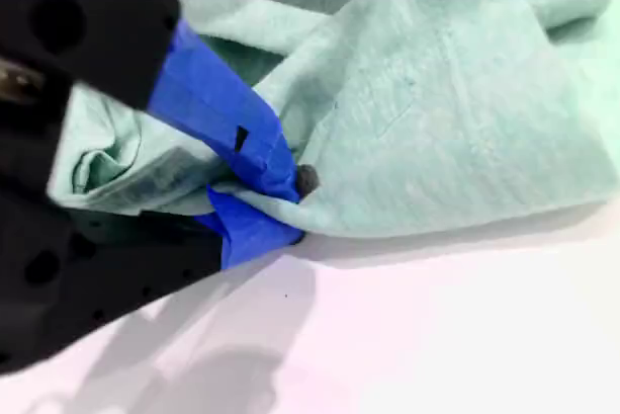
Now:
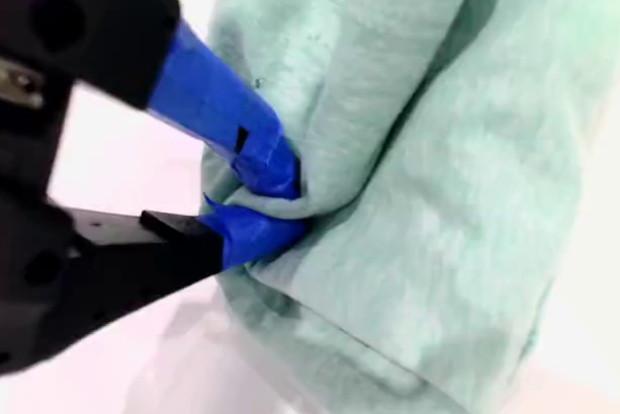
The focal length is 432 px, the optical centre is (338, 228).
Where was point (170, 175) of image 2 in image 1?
out of view
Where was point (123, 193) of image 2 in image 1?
out of view
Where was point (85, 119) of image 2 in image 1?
out of view
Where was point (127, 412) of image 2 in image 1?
out of view
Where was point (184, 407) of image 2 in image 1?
out of view
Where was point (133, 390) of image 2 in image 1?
out of view
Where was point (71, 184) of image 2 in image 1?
out of view
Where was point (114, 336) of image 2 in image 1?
out of view
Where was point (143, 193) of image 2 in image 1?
out of view
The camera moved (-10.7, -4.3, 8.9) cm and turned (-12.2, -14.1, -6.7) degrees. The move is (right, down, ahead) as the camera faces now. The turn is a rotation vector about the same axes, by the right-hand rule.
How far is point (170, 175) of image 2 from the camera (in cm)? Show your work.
In image 1: out of view, so can't triangulate
Depth by eye ≈ 22.3 cm
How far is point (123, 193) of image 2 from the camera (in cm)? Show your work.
In image 1: out of view, so can't triangulate
Depth by eye ≈ 24.9 cm
